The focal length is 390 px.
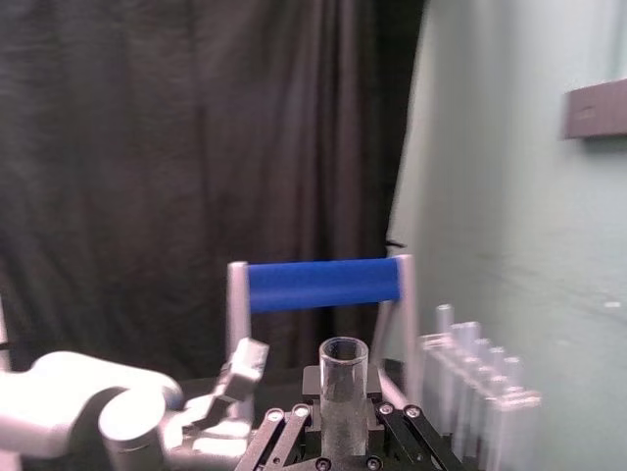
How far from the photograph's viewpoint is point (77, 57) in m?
1.027

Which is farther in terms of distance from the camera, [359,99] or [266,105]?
[266,105]

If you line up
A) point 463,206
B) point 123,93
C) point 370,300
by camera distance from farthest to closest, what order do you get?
point 123,93 → point 463,206 → point 370,300

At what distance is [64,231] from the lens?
1.097m

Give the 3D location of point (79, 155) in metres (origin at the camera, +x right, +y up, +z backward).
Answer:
(-0.667, 0.242, -1.075)

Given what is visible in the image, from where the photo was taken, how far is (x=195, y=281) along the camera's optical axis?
1.171 m

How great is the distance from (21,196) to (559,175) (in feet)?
4.323

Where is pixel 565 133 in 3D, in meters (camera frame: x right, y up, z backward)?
(0.433, 0.187, -0.665)

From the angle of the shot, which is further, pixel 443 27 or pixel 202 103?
pixel 202 103

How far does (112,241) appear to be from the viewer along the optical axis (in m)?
1.127

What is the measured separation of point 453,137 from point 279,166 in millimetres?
459

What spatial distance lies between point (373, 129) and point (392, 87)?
15.1 cm

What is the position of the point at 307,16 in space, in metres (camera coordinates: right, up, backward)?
(-0.025, 0.570, -0.969)

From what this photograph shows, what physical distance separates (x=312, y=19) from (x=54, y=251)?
0.957m

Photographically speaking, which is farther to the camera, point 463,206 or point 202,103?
point 202,103

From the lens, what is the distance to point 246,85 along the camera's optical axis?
3.564 ft

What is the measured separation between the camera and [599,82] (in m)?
0.640

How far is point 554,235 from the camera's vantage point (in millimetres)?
734

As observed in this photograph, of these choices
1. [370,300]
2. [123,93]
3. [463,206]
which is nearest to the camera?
[370,300]

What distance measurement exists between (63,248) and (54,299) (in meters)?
0.150

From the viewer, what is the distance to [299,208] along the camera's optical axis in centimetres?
98.6

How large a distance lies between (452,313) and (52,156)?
1174 mm

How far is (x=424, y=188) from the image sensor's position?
1.103 meters
